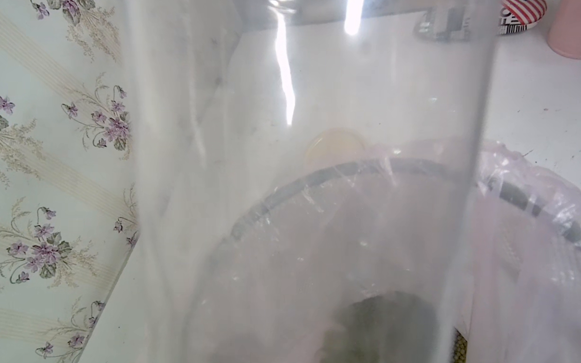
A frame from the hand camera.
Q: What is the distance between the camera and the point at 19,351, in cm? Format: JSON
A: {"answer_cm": 46.7}
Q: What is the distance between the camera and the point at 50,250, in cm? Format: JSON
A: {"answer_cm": 50.6}
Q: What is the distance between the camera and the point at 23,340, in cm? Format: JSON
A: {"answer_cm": 47.3}
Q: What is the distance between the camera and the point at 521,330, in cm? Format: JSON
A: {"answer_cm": 15.7}
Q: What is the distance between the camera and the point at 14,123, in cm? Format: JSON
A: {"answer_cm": 46.6}
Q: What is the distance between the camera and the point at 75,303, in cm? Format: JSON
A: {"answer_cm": 53.4}
